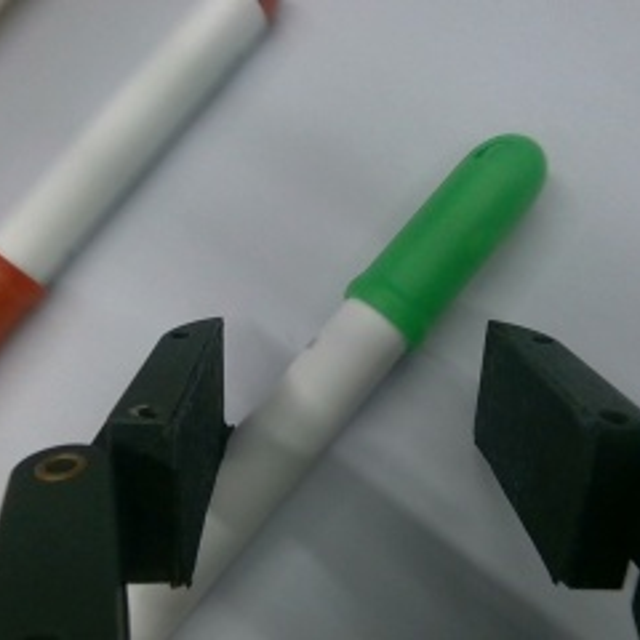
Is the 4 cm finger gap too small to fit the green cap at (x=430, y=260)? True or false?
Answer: false
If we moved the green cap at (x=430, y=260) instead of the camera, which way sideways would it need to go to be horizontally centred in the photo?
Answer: left
